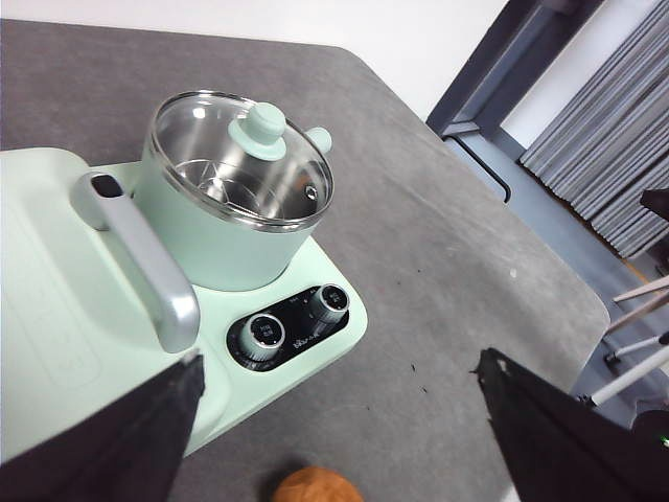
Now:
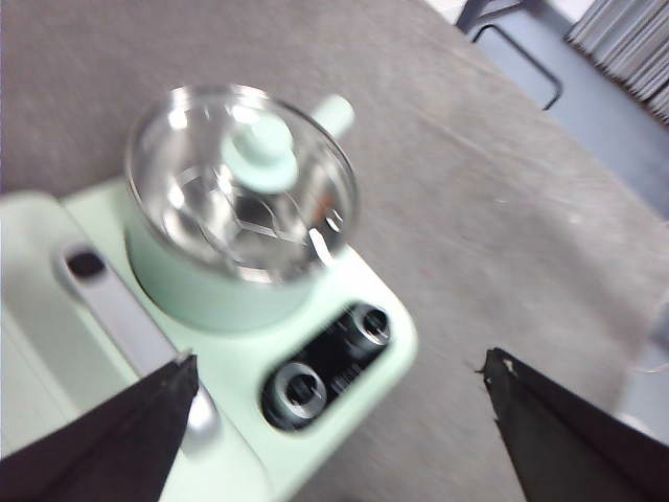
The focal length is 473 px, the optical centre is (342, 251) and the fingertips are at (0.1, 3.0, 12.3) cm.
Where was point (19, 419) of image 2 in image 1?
[27, 299]
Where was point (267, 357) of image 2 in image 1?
[239, 310]
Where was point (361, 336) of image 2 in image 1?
[322, 307]
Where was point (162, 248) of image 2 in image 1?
[172, 186]
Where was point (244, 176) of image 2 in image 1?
[244, 146]
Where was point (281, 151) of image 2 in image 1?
[277, 132]
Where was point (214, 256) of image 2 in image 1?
[212, 201]
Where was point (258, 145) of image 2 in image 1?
[259, 124]
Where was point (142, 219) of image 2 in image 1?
[159, 166]
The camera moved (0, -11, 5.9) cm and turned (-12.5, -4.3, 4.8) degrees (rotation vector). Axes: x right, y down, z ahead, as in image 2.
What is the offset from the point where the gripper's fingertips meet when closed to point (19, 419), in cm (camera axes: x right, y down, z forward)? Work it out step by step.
Match in image 1: (27, 299)
Lens distortion: small
Without the rotation = (27, 299) rotated by (12.5, 4.3, -4.8) degrees = (78, 219)
Parallax in y = 219 - 419 = -200 px
Pixels from centre = 219 - 251 = -32 px
Depth = (focal length * move down - pixels from centre * move ahead) / parallax = (473 * (-11) - (-32) * 5.9) / (-200) = (-5203 - (-188.8)) / (-200) = -5014.2 / (-200) = 25.1 cm
Right of the camera = (x - centre x) * depth / focal length = (19 - 342) * 25.1 / 473 = -17.1 cm
Down from the camera = (y - centre y) * depth / focal length = (419 - 251) * 25.1 / 473 = 8.9 cm
From the fingertips = (right, down, depth) - fingertips = (-17.1, 8.9, 25.1) - (0.1, 3.0, 12.3) = (-17.2, 5.9, 12.8) cm
Between the fingers? no
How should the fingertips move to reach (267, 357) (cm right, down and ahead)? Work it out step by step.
Match in image 1: (239, 310)
Lens distortion: small
Without the rotation = (239, 310) rotated by (12.5, 4.3, -4.8) degrees = (277, 213)
Parallax in y = 213 - 357 = -144 px
Pixels from centre = 213 - 251 = -38 px
Depth = (focal length * move down - pixels from centre * move ahead) / parallax = (473 * (-11) - (-38) * 5.9) / (-144) = (-5203 - (-224.2)) / (-144) = -4978.8 / (-144) = 34.6 cm
Right of the camera = (x - centre x) * depth / focal length = (267 - 342) * 34.6 / 473 = -5.5 cm
Down from the camera = (y - centre y) * depth / focal length = (357 - 251) * 34.6 / 473 = 7.8 cm
From the fingertips = (right, down, depth) - fingertips = (-5.5, 7.8, 34.6) - (0.1, 3.0, 12.3) = (-5.6, 4.8, 22.3) cm
Between the fingers? no
